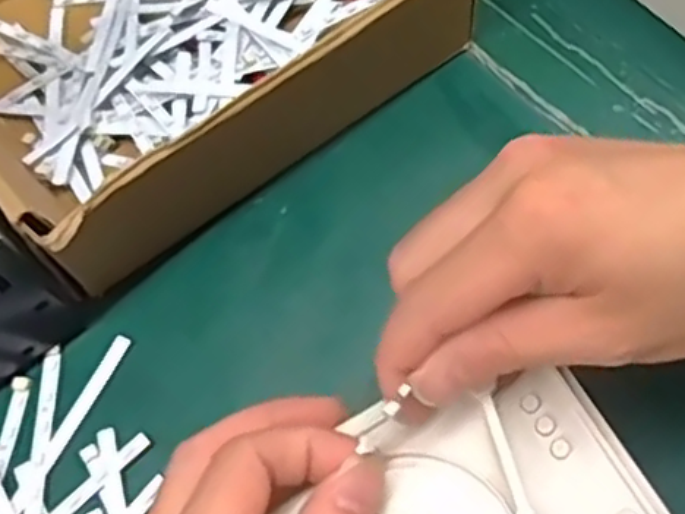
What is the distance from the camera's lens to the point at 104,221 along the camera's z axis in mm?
348

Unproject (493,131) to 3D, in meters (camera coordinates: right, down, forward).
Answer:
(0.071, -0.059, 0.368)

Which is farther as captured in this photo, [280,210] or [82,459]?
[280,210]

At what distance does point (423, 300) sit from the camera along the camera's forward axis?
0.24 metres

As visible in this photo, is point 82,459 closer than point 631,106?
Yes

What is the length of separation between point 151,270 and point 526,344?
179mm

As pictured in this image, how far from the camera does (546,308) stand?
0.771ft

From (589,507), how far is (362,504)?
7.5 cm

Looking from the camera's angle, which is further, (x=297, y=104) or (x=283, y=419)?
(x=297, y=104)

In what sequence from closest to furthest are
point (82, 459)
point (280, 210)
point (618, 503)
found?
point (618, 503), point (82, 459), point (280, 210)

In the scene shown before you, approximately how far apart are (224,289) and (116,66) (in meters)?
0.12

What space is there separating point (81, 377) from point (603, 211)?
220mm

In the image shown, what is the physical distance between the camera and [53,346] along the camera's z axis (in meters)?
0.35

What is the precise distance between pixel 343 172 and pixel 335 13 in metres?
0.08

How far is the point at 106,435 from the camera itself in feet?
1.08

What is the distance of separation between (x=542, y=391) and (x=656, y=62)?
193 mm

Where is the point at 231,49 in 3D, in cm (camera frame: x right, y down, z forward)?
(-4.8, -9.5, 37.7)

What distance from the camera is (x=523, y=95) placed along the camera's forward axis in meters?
0.38

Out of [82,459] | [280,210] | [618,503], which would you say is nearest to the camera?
[618,503]

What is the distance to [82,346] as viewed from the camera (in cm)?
34.6

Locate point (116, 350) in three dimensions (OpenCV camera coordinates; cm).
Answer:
(-8.7, 3.6, 34.2)

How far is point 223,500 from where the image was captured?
9.42 inches

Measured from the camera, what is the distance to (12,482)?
324 mm
